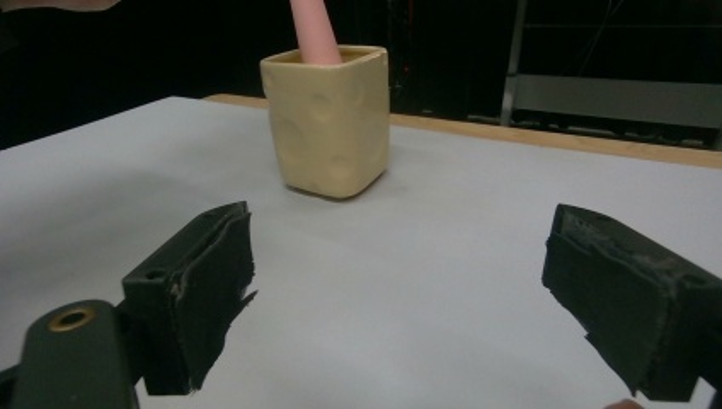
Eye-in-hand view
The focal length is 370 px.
The Euclidean distance from the surface at <564, 191> to the surface at <215, 193> measures thirty centimetres.
The straight-line distance between the surface at <494, 133> and the surface at <254, 142> is thirty centimetres.
Along the viewing axis, the surface at <494, 133> lies beyond the surface at <564, 191> by sixteen centimetres.
For the surface at <688, 283> versus the surface at <215, 193>, the deeper object is the surface at <215, 193>.
The surface at <474, 29> has a depth from the camera of one hundred fifty-seven centimetres.
Comparing the surface at <254, 142> with the surface at <675, 28>, the object at greater depth is the surface at <675, 28>.
The segment joining the surface at <688, 283> and the surface at <675, 28> has a length of one hundred eighty-eight centimetres.
